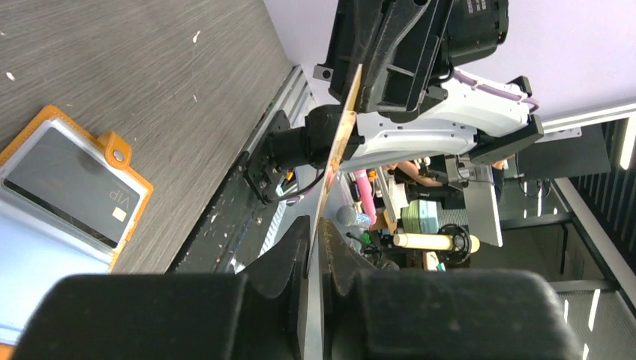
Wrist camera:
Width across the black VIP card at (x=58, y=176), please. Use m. Roughly 0.051 meters.
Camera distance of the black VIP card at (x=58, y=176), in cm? Roughly 22.3 centimeters.
